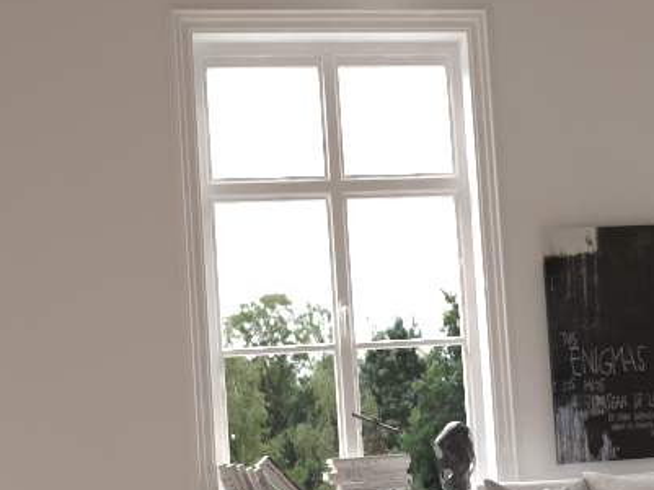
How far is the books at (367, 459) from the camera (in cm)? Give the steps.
Endpoints: (326, 463), (410, 459)
Real span ~ 31.5 cm
Apparent span = sqrt((410 - 326)**2 + (463 - 459)**2) = 84 px
Focal length ~ 1450 px
Distance from the camera = focal length * real span / apparent span = 1450 * 31.5 / 84 = 543.8 cm
